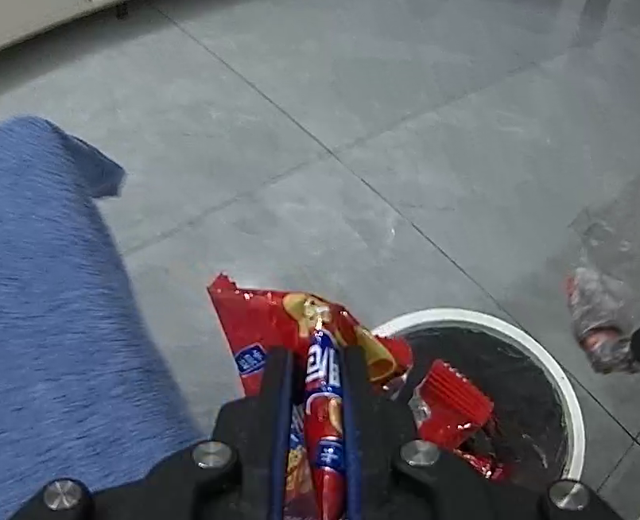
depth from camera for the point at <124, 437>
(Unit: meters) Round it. 0.18 meters.
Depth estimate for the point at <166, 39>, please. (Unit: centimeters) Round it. 129 centimeters.
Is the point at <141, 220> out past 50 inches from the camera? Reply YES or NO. NO.
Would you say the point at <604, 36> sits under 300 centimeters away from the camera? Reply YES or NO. YES.
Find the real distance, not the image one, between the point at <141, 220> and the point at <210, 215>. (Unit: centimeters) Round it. 13 centimeters.
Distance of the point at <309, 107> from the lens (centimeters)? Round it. 109 centimeters.
